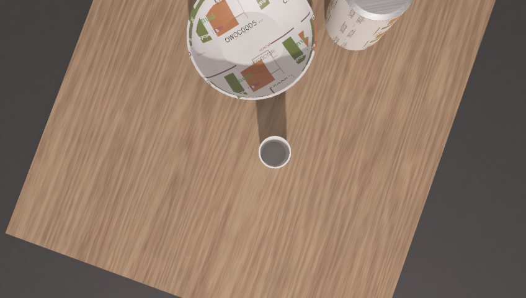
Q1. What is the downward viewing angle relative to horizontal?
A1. ~88 degrees

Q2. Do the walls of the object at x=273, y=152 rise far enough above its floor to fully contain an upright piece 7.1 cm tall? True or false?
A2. False

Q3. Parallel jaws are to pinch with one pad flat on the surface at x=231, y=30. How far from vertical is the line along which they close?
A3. ~0 degrees

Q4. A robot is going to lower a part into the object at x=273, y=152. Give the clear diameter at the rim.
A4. ~2.9 cm

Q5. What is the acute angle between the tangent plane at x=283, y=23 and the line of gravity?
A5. ~60 degrees

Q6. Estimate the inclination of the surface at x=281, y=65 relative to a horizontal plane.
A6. ~31 degrees

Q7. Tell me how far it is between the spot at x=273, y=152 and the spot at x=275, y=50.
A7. ~11.2 cm

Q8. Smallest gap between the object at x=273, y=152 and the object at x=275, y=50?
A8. ~4.1 cm

